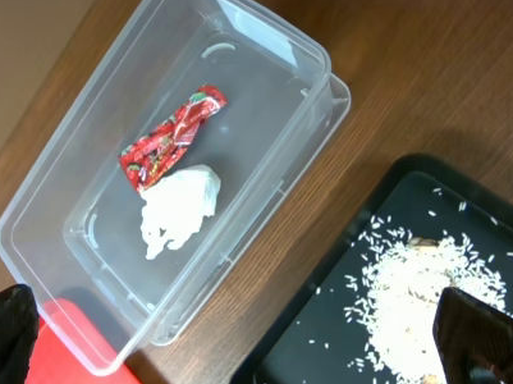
From which side should air be blown at the red wrapper to move it toward the photo's middle, left or right?
(A) right
(B) left
-> (B)
Sorting the image centre and the red wrapper by x descending, which comes first, the object or the centre?
(A) the object
(B) the centre
-> (B)
